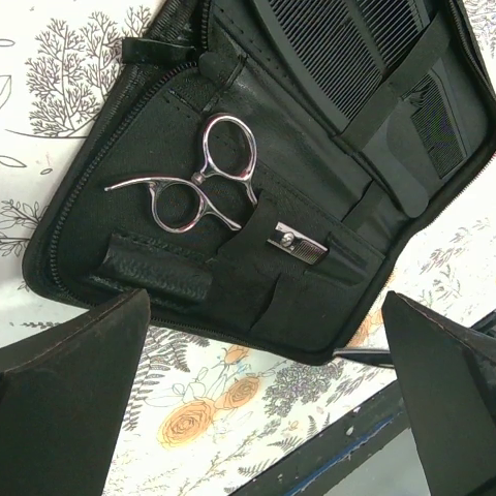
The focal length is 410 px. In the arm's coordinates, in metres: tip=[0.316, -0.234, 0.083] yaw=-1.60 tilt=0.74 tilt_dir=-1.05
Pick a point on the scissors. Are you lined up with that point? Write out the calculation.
Scissors: pixel (292, 242)
Where the gripper would land if lowered straight down: (195, 244)
Error right in the image: about 0.055 m
Error up in the image: about -0.015 m
Image right, in the arm's axes = (cos(yaw), sin(yaw)) = (cos(-1.60), sin(-1.60)) = (-0.029, -1.000)
Image up, in the arm's axes = (-sin(yaw), cos(yaw)) = (1.000, -0.029)
Move = error right * image right + error up * image up = 0.055 * (-0.029, -1.000) + (-0.015) * (1.000, -0.029) = (-0.017, -0.055) m
Target = tip + move = (0.316, -0.234) + (-0.017, -0.055) = (0.299, -0.289) m
Distance to move = sqrt((-0.017)^2 + (-0.055)^2) = 0.058 m
Lined up (within 0.02 m)? 0.058 >= 0.02, so no
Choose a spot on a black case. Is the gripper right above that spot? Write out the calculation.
Black case: pixel (364, 97)
Where the gripper would land if lowered straight down: (195, 244)
Error right in the image: about 0.092 m
Error up in the image: about 0.057 m
Image right, in the arm's axes = (cos(yaw), sin(yaw)) = (cos(-1.60), sin(-1.60)) = (-0.029, -1.000)
Image up, in the arm's axes = (-sin(yaw), cos(yaw)) = (1.000, -0.029)
Move = error right * image right + error up * image up = 0.092 * (-0.029, -1.000) + 0.057 * (1.000, -0.029) = (0.054, -0.094) m
Target = tip + move = (0.316, -0.234) + (0.054, -0.094) = (0.370, -0.328) m
Distance to move = sqrt(0.054^2 + (-0.094)^2) = 0.108 m
Lined up (within 0.02 m)? 0.108 >= 0.02, so no
